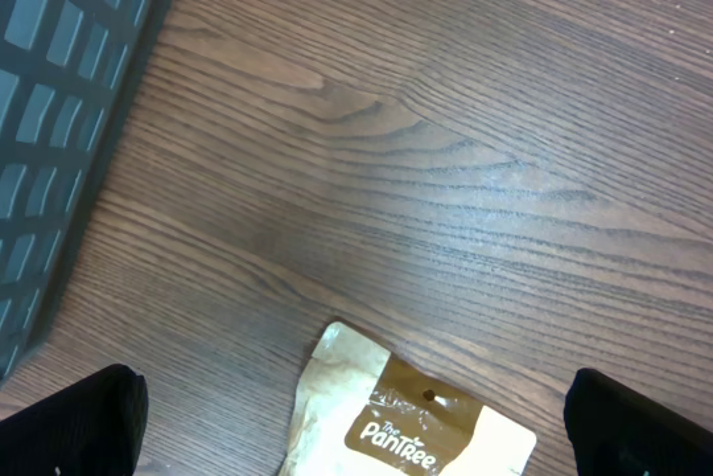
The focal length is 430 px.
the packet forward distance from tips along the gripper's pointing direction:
11.6 centimetres
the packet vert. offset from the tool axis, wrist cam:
down by 14.4 centimetres
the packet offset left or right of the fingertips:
right by 2.5 centimetres
